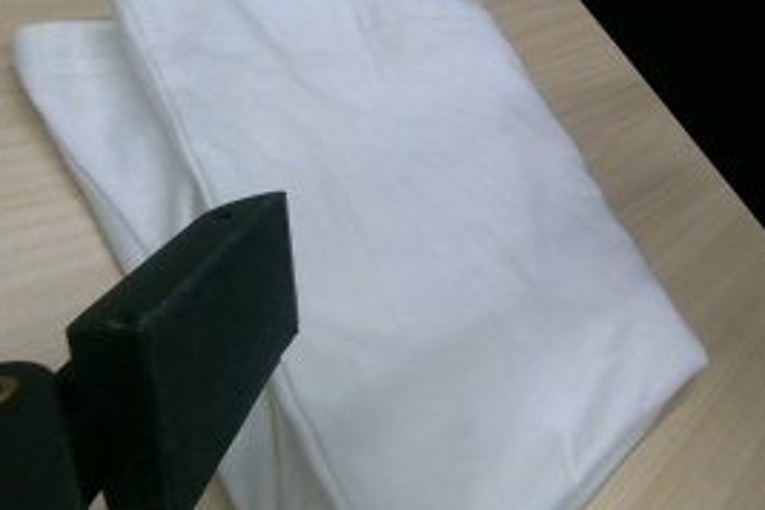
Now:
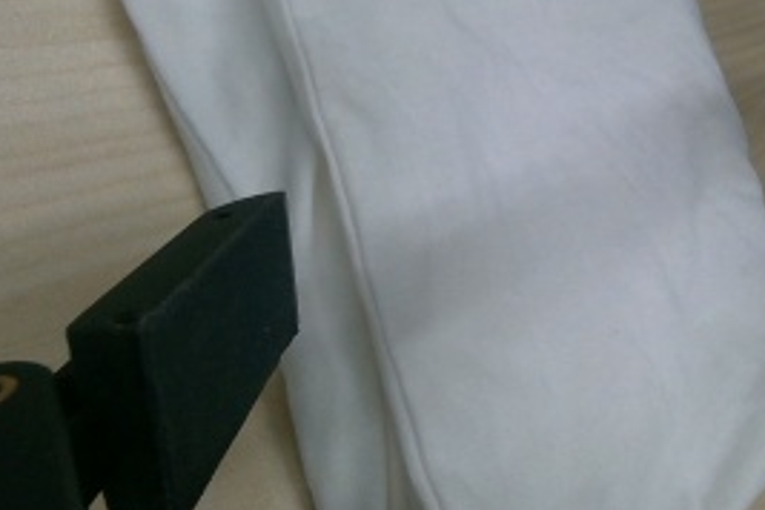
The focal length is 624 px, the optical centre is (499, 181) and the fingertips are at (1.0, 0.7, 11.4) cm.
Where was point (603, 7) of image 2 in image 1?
[429, 64]
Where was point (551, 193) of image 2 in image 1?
[400, 203]
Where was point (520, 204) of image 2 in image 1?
[372, 212]
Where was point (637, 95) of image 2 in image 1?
[469, 127]
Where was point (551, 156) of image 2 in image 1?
[397, 175]
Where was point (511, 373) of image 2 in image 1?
[375, 335]
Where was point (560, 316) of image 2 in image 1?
[417, 293]
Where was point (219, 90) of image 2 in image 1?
[110, 149]
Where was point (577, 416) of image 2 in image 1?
[439, 367]
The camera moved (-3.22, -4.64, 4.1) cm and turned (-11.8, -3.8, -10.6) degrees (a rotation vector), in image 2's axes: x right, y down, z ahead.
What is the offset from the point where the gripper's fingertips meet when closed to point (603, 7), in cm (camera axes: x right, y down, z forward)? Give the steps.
Same point in image 1: (429, 64)
Lens distortion: small
Corrected for the turn = (429, 64) rotated by (11.8, 3.8, 10.6) degrees = (504, -83)
Shift in x = 504 - 603 = -99 px
Pixels from centre = 504 - 499 = 5 px
Depth = (focal length · move right - pixels from centre · move ahead) / shift = (624 · (-3.22) - 5 · 4.1) / (-99) = (-2009.28 - 20.5) / (-99) = -2029.78 / (-99) = 20.5 cm
Right of the camera = (x - centre x) · depth / focal length = (603 - 499) · 20.5 / 624 = 3.4 cm
Down from the camera = (y - centre y) · depth / focal length = (7 - 181) · 20.5 / 624 = -5.7 cm
From the fingertips = (right, down, depth) - fingertips = (3.4, -5.7, 20.5) - (1.0, 0.7, 11.4) = (2.4, -6.4, 9.1) cm
Between the fingers? no
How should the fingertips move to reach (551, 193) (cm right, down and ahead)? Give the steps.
Same point in image 1: (400, 203)
Lens distortion: small
Corrected for the turn = (400, 203) rotated by (11.8, 3.8, 10.6) degrees = (450, 59)
Shift in y = 59 - 193 = -134 px
Pixels from centre = 59 - 181 = -122 px
Depth = (focal length · move down - pixels from centre · move ahead) / shift = (624 · (-4.64) - (-122) · 4.1) / (-134) = (-2895.36 - (-500.2)) / (-134) = -2395.16 / (-134) = 17.9 cm
Right of the camera = (x - centre x) · depth / focal length = (551 - 499) · 17.9 / 624 = 1.5 cm
Down from the camera = (y - centre y) · depth / focal length = (193 - 181) · 17.9 / 624 = 0.3 cm
From the fingertips = (right, down, depth) - fingertips = (1.5, 0.3, 17.9) - (1.0, 0.7, 11.4) = (0.5, -0.4, 6.5) cm
Between the fingers? no
